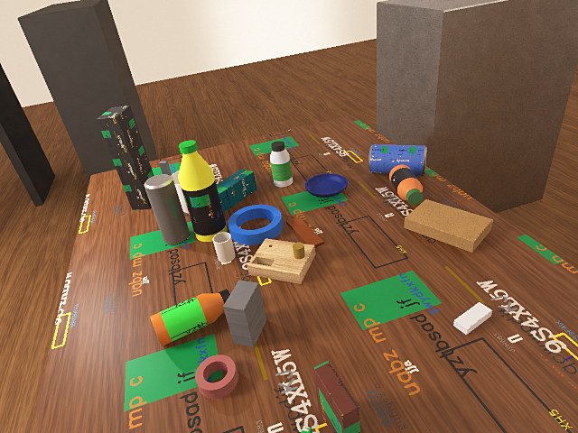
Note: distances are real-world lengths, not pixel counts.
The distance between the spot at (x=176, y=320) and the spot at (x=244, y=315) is 11.0 cm.
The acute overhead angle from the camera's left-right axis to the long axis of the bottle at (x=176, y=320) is 28 deg.
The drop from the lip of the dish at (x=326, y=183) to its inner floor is 1.2 cm.
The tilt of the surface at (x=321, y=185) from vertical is 88 deg.
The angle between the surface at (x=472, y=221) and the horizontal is 0 deg.
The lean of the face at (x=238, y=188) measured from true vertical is 1 deg.
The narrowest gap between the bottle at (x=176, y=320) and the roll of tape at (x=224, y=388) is 6.1 cm.
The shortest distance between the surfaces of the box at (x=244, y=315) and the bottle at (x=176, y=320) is 2.0 cm.
